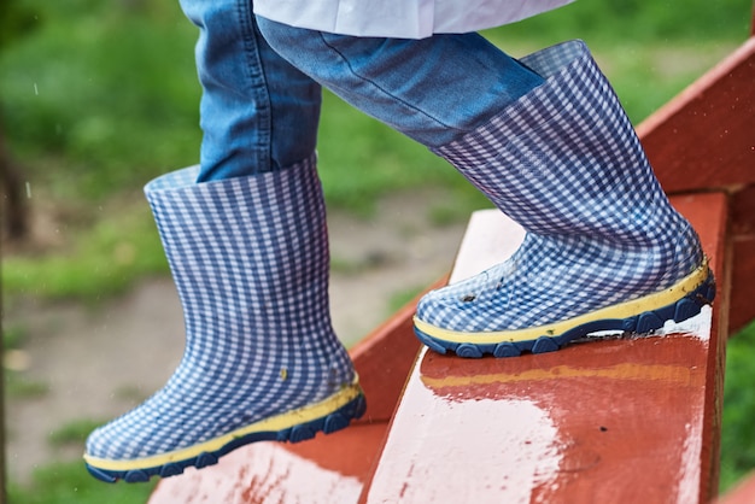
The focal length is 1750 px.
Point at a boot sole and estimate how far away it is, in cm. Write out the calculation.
Pixel: (580, 326)
Opposite edges: (433, 350), (713, 297)
Apparent size = √((713 − 433)² + (350 − 297)²) = 285 px
Actual size ≈ 19.2 cm
Depth = focal length × actual size / apparent size = 1750 × 19.2 / 285 = 117.9 cm
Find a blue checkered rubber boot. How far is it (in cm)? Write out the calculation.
Pixel: (239, 328)
Opposite edges: (200, 466), (282, 171)
Apparent size = √((282 − 200)² + (466 − 171)²) = 306 px
Actual size ≈ 22.9 cm
Depth = focal length × actual size / apparent size = 1750 × 22.9 / 306 = 131.0 cm
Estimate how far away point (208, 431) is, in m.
1.324
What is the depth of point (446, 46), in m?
1.110
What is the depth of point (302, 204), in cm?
129.4
